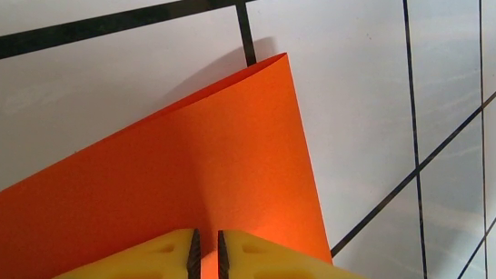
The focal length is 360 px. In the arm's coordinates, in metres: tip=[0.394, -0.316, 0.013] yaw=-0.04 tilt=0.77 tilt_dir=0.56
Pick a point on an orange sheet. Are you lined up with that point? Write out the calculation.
Orange sheet: pixel (216, 162)
Spot straight below the gripper: (205, 244)
Gap right in the image ≈ 0.002 m
Gap up in the image ≈ 0.021 m
Image right, in the arm's axes = (cos(yaw), sin(yaw)) = (cos(-0.04), sin(-0.04)) = (0.999, -0.040)
Image up, in the arm's axes = (-sin(yaw), cos(yaw)) = (0.040, 0.999)
Move = gap right × image right + gap up × image up = 0.002 × (0.999, -0.040) + 0.021 × (0.040, 0.999) = (0.003, 0.021) m
New position = tip + move = (0.394, -0.316) + (0.003, 0.021) = (0.397, -0.295) m
Distance to move = √(0.003² + 0.021²) = 0.021 m
Lined up (within 0.02 m)? 0.021 ≥ 0.02, so no
